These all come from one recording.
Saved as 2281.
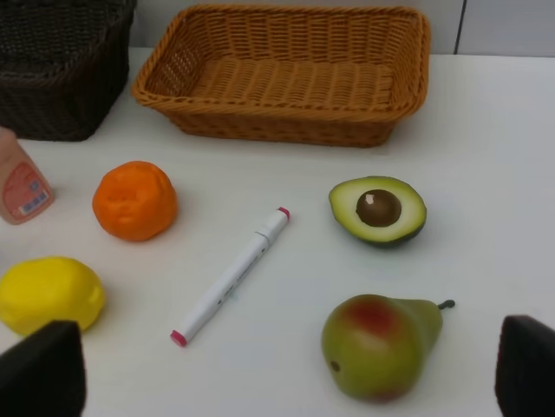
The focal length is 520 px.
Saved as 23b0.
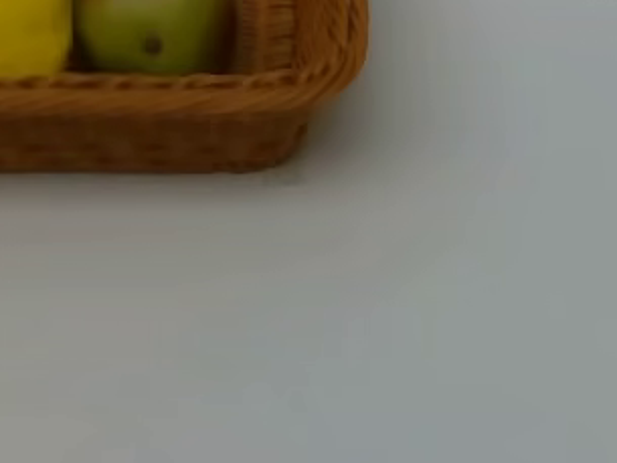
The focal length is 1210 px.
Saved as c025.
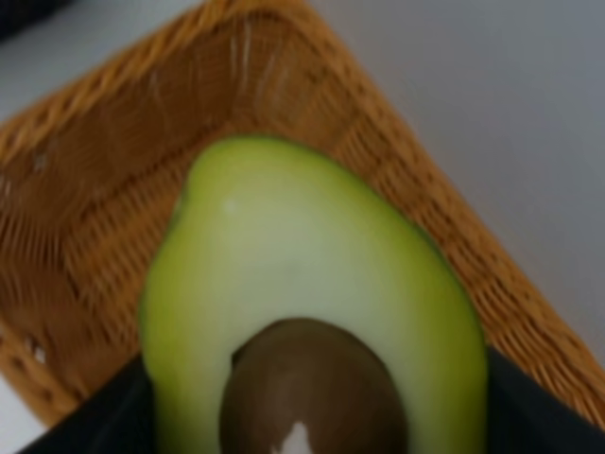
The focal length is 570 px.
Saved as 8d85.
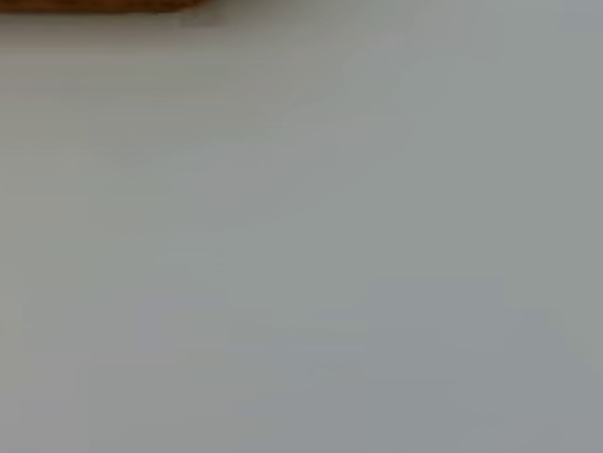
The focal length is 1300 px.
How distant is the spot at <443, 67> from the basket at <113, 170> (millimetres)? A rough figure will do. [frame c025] 159
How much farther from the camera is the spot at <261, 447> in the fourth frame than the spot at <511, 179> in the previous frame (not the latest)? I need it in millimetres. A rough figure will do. 169
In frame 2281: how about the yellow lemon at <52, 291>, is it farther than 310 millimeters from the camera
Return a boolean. True
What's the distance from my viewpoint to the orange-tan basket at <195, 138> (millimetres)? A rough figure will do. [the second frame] 542
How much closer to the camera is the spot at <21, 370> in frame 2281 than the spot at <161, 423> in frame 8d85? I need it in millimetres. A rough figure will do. 338
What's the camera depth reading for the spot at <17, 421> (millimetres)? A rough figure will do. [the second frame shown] 466
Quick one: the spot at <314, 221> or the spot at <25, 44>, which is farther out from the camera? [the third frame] spot at <25, 44>
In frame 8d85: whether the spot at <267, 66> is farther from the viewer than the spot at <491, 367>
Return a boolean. True
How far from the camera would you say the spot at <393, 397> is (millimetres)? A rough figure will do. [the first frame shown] 339
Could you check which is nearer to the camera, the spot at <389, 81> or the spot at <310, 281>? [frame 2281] spot at <310, 281>
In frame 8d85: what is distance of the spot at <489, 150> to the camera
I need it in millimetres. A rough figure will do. 504
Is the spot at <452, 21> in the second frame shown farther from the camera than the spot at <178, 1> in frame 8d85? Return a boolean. True
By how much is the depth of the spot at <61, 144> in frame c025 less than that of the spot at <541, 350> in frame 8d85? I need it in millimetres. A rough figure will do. 208
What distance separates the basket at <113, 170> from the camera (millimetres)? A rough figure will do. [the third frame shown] 274
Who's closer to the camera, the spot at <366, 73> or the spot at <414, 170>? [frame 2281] spot at <414, 170>
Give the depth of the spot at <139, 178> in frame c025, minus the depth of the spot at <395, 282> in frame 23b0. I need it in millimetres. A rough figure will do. -223
